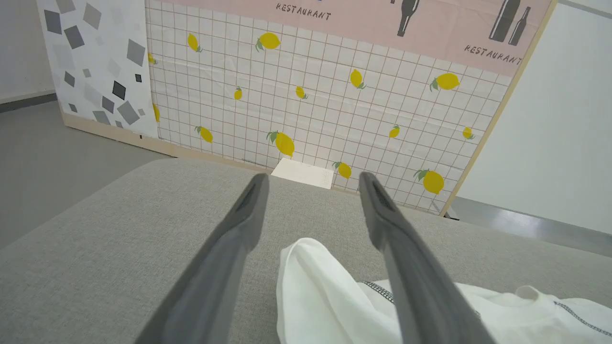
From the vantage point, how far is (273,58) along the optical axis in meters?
0.795

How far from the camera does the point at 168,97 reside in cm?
93.3

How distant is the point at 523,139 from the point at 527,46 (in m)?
0.429

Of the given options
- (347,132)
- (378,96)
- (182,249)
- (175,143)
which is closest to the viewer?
(182,249)

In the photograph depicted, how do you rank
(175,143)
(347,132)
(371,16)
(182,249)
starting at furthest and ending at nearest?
(175,143) → (347,132) → (371,16) → (182,249)

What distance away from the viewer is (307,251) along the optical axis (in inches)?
7.62

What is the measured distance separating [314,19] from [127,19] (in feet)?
2.227

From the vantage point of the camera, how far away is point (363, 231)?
0.329 meters

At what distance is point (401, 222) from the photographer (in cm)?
7.8

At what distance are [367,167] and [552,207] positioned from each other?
2.980ft

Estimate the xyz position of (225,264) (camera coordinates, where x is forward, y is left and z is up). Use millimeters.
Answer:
(69, 23, -30)

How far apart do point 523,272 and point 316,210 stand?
303mm

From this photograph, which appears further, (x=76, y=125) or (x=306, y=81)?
(x=76, y=125)

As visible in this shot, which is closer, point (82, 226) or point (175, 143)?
point (82, 226)

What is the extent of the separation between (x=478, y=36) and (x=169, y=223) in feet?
2.944

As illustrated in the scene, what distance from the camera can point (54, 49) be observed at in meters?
0.915

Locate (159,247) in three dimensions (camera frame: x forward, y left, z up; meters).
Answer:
(0.256, 0.161, -0.093)

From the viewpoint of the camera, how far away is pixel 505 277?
0.967ft

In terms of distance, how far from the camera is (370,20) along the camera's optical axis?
2.291ft

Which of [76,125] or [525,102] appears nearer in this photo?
[525,102]

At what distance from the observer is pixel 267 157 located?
97.3cm

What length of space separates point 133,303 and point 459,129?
3.024 feet

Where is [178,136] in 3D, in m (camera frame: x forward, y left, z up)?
(1.008, 0.549, 0.121)
